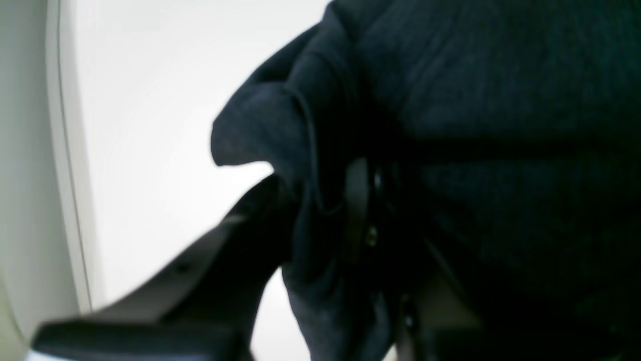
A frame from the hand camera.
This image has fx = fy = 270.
point (15, 273) distance to camera (inches) ... 15
shallower of point (13, 58) and point (21, 191) ... point (13, 58)
point (15, 273) / point (27, 45) distance (inches) ... 13
point (48, 297) camera range (inches) ... 17
point (48, 297) distance from point (15, 179) (inches) ... 8
camera range to point (11, 274) (inches) ... 15
point (27, 45) depth value (inches) ... 12
viewer distance to point (15, 179) (inches) ... 14
